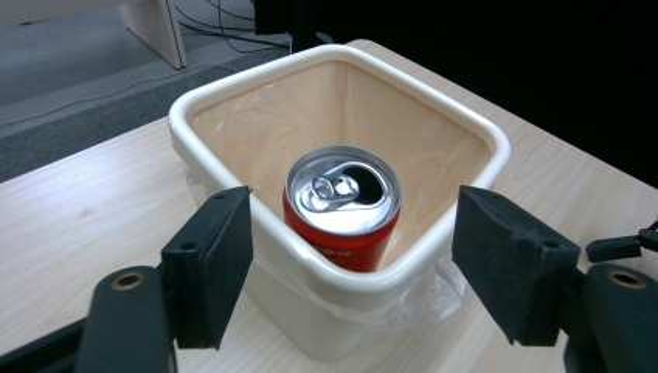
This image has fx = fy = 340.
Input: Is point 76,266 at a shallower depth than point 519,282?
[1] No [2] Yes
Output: 1
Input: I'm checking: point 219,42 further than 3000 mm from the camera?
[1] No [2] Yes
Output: 1
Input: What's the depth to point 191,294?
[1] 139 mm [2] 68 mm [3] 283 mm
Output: 2
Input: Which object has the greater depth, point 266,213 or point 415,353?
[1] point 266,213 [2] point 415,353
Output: 2
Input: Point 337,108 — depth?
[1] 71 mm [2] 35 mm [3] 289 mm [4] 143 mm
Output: 3
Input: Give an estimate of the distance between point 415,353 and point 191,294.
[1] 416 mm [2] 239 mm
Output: 2
